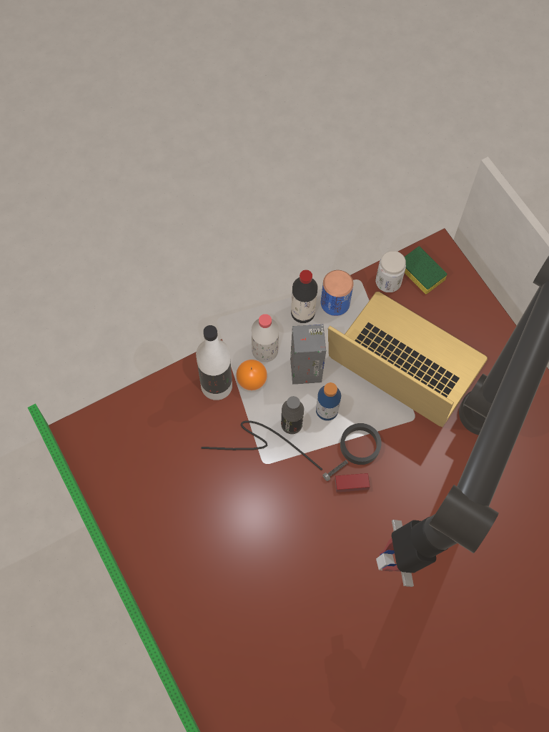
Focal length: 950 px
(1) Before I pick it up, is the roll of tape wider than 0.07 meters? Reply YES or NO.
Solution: YES
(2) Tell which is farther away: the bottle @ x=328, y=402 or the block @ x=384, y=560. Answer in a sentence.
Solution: Out of the bottle @ x=328, y=402 and the block @ x=384, y=560, the one further from the camera is the bottle.
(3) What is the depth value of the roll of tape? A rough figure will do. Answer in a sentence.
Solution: From where the picture was taken, the roll of tape is about 2.2 meters away.
